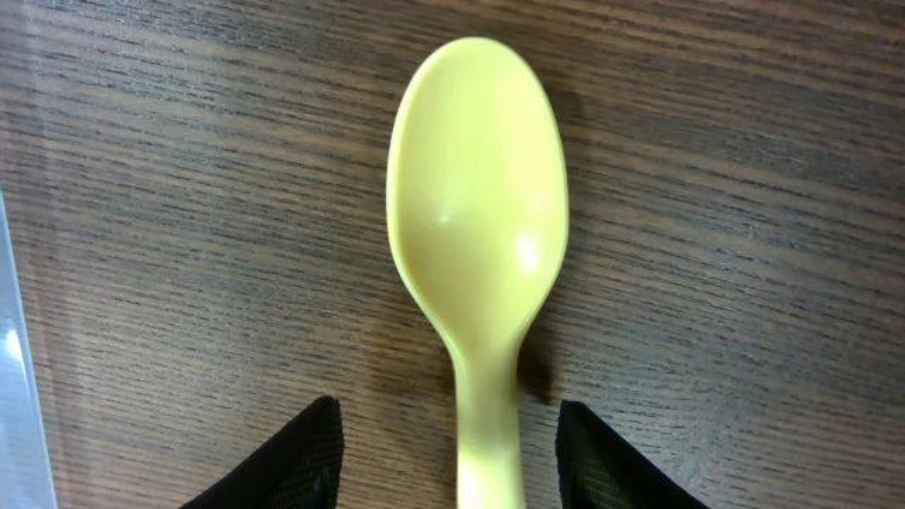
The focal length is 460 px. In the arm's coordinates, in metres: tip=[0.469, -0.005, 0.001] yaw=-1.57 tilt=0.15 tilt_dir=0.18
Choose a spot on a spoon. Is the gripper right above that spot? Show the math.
Spoon: at (475, 171)
Where the gripper would land: (447, 411)
Offset right in the image: about 0.005 m
Offset up in the image: about 0.051 m
Image right, in the arm's axes = (cos(yaw), sin(yaw)) = (cos(-1.57), sin(-1.57)) = (0.001, -1.000)
Image up, in the arm's axes = (-sin(yaw), cos(yaw)) = (1.000, 0.001)
Move = offset right * image right + offset up * image up = 0.005 * (0.001, -1.000) + 0.051 * (1.000, 0.001) = (0.051, -0.005) m
New position = tip + move = (0.469, -0.005) + (0.051, -0.005) = (0.520, -0.010) m
Length of the move = sqrt(0.051^2 + (-0.005)^2) = 0.051 m
Lined up (within 0.02 m)? 0.051 >= 0.02, so no
